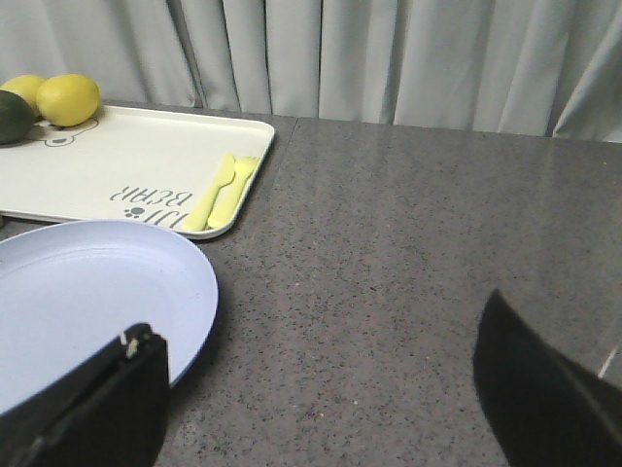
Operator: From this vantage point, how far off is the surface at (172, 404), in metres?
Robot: It's about 0.33 metres away.
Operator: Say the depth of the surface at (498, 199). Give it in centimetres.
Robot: Somewhere near 55 centimetres.
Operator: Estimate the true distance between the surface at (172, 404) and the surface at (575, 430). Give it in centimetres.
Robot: It comes to 30 centimetres.
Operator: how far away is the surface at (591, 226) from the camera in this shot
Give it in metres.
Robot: Approximately 0.51 metres.
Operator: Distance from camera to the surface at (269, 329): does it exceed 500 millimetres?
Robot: No
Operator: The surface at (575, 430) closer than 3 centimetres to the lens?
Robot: No
